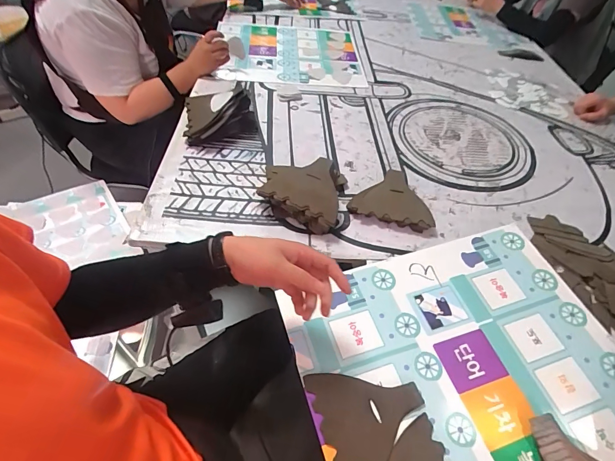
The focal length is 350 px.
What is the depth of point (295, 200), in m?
0.66
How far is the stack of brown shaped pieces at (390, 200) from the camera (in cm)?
71.4
